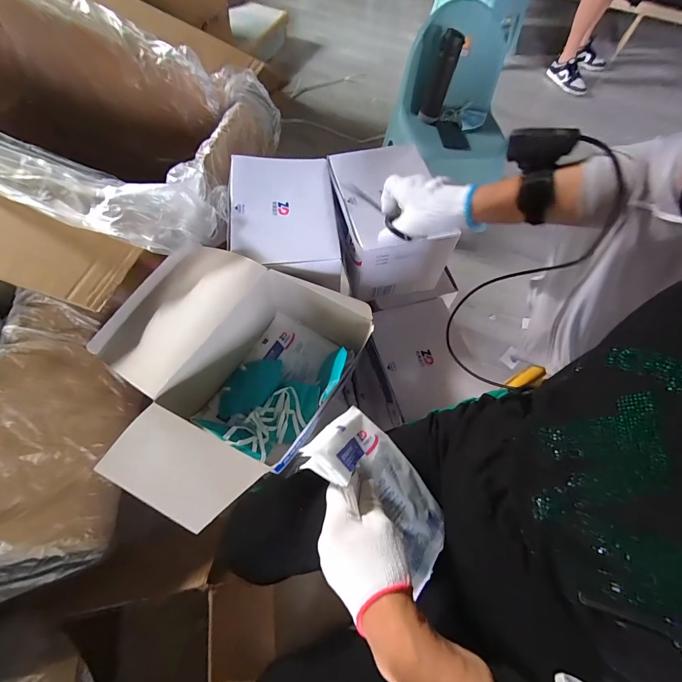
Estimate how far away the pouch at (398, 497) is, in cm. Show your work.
Opposite edges: (321, 431), (435, 562)
True span ≈ 19.8 cm
Apparent span = sqrt((435 - 321)^2 + (562 - 431)^2) = 174 px
Focal length ≈ 340 px
Distance from the camera = focal length * true span / apparent span = 340 * 19.8 / 174 = 38.7 cm
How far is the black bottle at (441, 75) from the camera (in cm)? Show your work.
Opposite edges: (456, 30), (426, 122)
True span ≈ 31.2 cm
Apparent span = sqrt((456 - 426)^2 + (122 - 30)^2) = 97 px
Distance from the camera = focal length * true span / apparent span = 340 * 31.2 / 97 = 109.4 cm
